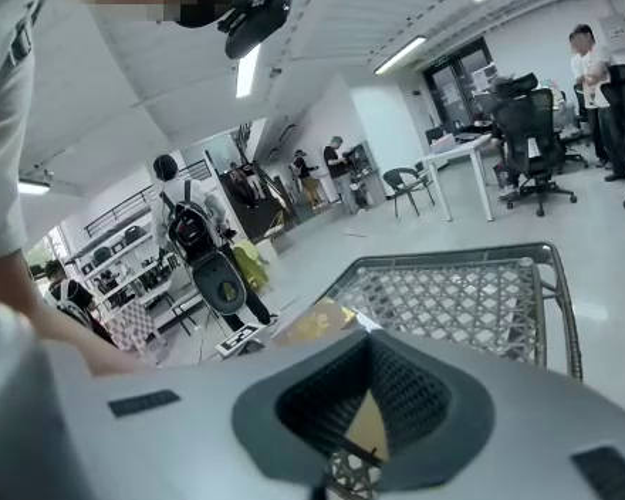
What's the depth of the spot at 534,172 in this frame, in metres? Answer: 1.093
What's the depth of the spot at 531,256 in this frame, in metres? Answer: 0.317
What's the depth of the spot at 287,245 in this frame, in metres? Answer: 4.404
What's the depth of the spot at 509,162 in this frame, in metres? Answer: 1.245
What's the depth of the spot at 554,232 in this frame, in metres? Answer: 0.917
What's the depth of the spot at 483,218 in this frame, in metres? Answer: 1.639
